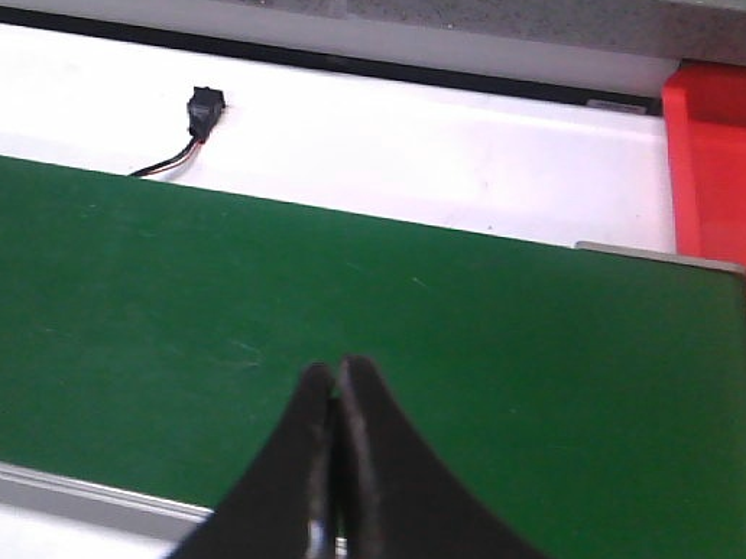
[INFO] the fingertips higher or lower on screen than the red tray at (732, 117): lower
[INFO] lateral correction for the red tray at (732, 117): right
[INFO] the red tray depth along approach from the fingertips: 37 cm
